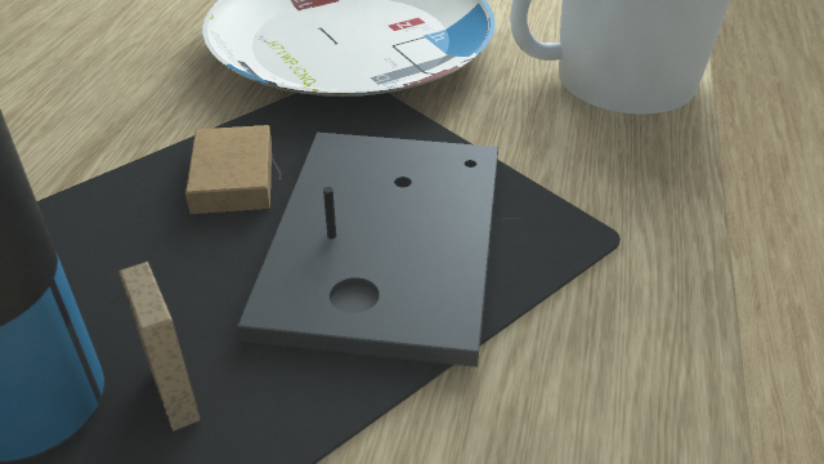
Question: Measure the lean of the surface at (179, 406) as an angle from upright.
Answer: roughly 0 deg

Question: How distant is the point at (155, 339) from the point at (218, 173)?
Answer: roughly 0.140m

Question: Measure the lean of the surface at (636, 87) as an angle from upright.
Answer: roughly 5 deg

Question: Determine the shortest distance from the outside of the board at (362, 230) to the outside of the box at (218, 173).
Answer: roughly 0.010m

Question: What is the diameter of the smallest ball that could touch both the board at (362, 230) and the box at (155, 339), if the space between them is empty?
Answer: roughly 0.025m

